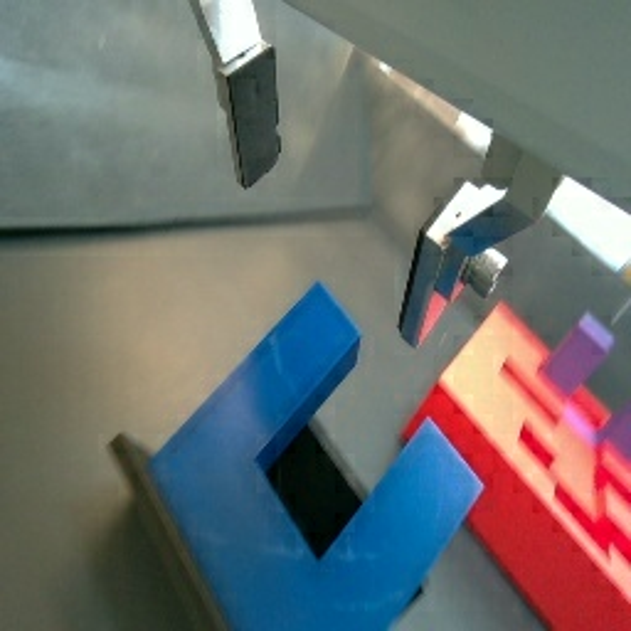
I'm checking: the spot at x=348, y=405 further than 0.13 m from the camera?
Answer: Yes.
